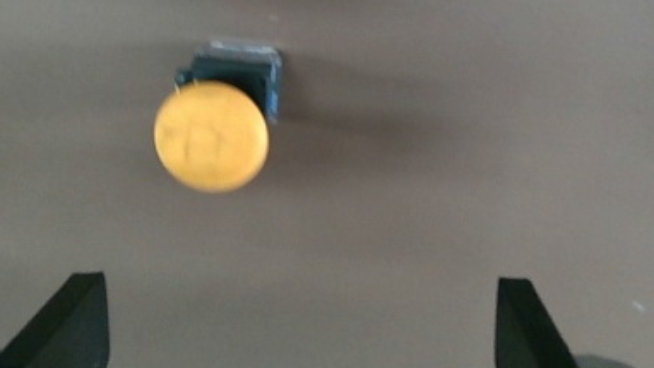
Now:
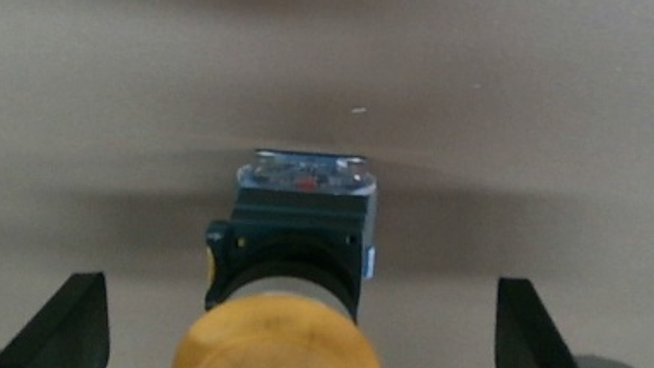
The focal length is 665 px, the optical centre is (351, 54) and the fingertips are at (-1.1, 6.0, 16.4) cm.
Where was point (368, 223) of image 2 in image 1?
[272, 77]
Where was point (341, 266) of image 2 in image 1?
[254, 92]
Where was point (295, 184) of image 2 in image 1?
[230, 57]
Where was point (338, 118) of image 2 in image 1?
[260, 23]
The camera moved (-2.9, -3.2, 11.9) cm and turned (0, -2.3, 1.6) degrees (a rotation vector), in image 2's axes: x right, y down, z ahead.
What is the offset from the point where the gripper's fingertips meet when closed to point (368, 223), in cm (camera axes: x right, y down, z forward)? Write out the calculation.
Match in image 1: (272, 77)
Lens distortion: small
With the camera's turn undone = (272, 77) rotated by (0, 2.3, -1.6) degrees = (300, 79)
Shift in y = 79 - 223 = -144 px
Pixels from centre = 79 - 54 = 25 px
Depth = (focal length * move down - pixels from centre * move ahead) / shift = (665 * (-3.2) - 25 * 11.9) / (-144) = (-2128 - 297.5) / (-144) = -2425.5 / (-144) = 16.8 cm
Right of the camera = (x - centre x) * depth / focal length = (368 - 351) * 16.8 / 665 = 0.4 cm
Down from the camera = (y - centre y) * depth / focal length = (223 - 54) * 16.8 / 665 = 4.3 cm
Offset = (right, down, depth) - fingertips = (0.4, 4.3, 16.8) - (-1.1, 6.0, 16.4) = (1.5, -1.7, 0.4) cm
Between the fingers? maybe
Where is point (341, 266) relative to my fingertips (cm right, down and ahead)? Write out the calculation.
Match in image 1: (254, 92)
Lens distortion: small
With the camera's turn undone = (254, 92) rotated by (0, 2.3, -1.6) degrees = (282, 94)
Shift in y = 94 - 266 = -172 px
Pixels from centre = 94 - 54 = 40 px
Depth = (focal length * move down - pixels from centre * move ahead) / shift = (665 * (-3.2) - 40 * 11.9) / (-172) = (-2128 - 476) / (-172) = -2604 / (-172) = 15.1 cm
Right of the camera = (x - centre x) * depth / focal length = (341 - 351) * 15.1 / 665 = -0.2 cm
Down from the camera = (y - centre y) * depth / focal length = (266 - 54) * 15.1 / 665 = 4.8 cm
Offset = (right, down, depth) - fingertips = (-0.2, 4.8, 15.1) - (-1.1, 6.0, 16.4) = (0.9, -1.2, -1.3) cm
Between the fingers? maybe
